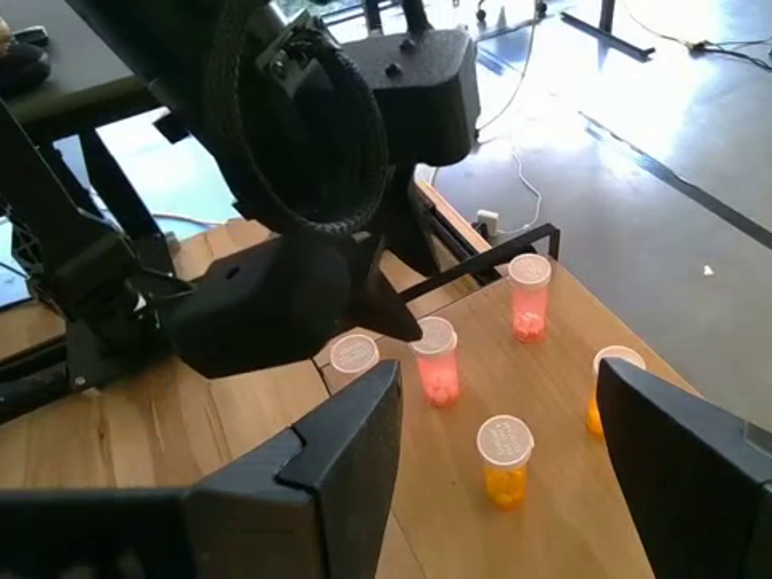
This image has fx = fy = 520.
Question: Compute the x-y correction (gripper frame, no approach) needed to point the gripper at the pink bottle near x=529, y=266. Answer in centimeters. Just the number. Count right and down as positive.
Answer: 3.3, 4.5

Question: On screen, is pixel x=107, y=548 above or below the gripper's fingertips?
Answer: below

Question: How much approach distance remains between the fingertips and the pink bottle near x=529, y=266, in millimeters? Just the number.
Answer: 215

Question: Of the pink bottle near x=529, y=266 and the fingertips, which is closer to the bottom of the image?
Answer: the fingertips

